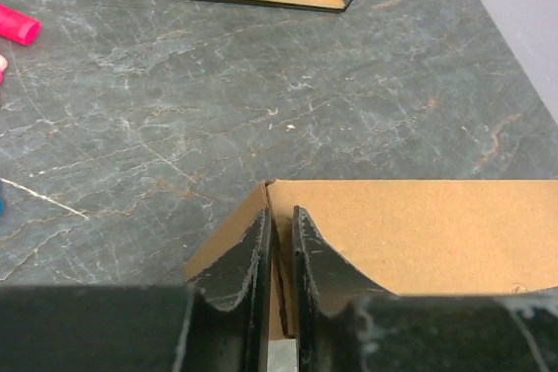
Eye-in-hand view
When the box at 423,237 is dragged toward the photo's centre, which side of it trails, right or left?
[a] left [b] right
=> [b] right
The box at 423,237 would fall on which page of a book spread, left or right, if the image is printed as-is?
[a] left [b] right
=> [b] right
